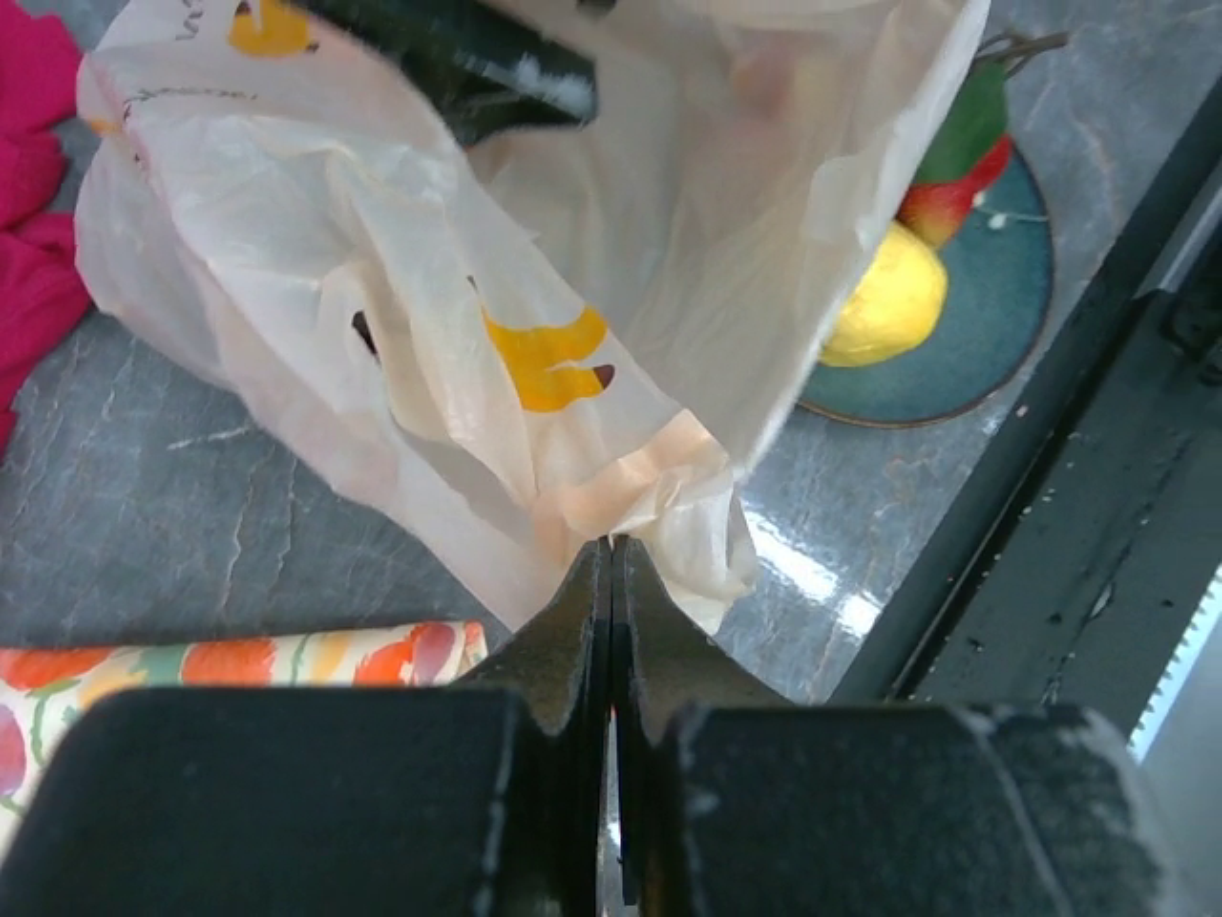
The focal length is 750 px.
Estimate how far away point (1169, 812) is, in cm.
39.8
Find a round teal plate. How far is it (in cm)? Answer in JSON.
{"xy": [999, 268], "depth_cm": 41.3}
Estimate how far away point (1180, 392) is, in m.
0.44
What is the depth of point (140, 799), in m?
0.03
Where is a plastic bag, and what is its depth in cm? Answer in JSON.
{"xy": [527, 354], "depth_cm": 18.0}
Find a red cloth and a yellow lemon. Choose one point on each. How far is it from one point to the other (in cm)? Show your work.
Red cloth: at (44, 300), depth ≈ 33.4 cm
Yellow lemon: at (892, 310), depth ≈ 33.5 cm
Gap across the image ≈ 38.2 cm
Depth gap = 33.5 - 33.4 = 0.1 cm
Total distance = √(gap across the image² + depth gap²) = √(38.2² + 0.1²) = 38.2 cm
